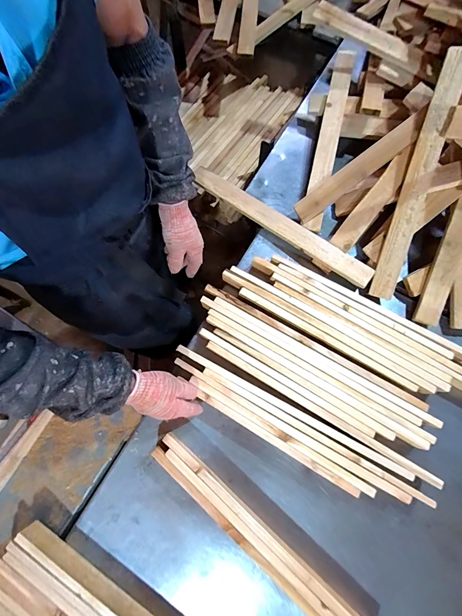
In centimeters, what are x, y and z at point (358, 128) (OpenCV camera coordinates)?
(31.4, -44.3, 70.8)

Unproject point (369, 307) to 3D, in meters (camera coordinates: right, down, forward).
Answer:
(0.292, -0.001, 0.603)

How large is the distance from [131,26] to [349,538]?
854 millimetres

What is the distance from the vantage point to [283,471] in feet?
1.841

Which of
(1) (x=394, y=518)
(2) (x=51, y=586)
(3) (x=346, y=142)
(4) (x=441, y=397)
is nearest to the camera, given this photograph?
(2) (x=51, y=586)

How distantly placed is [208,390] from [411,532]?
0.475 meters

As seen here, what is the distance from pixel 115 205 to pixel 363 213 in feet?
1.754

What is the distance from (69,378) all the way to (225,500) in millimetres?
341

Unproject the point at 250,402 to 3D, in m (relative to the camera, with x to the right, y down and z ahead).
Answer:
(0.038, 0.181, 0.551)

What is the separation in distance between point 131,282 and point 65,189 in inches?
10.91

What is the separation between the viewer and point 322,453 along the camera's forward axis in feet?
1.733

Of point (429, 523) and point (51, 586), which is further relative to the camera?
point (429, 523)

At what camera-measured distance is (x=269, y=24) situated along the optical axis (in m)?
0.907

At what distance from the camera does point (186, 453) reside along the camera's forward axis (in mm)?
525

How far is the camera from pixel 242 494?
54.9 cm

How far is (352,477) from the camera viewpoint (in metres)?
0.516

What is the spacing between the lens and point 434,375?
1.865ft

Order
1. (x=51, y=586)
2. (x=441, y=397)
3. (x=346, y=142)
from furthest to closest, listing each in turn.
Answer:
(x=346, y=142), (x=441, y=397), (x=51, y=586)

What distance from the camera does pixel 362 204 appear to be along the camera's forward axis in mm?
647

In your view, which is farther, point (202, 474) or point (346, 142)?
point (346, 142)

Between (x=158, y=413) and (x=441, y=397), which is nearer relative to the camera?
(x=158, y=413)

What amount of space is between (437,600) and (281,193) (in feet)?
2.907

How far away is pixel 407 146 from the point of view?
0.611 metres
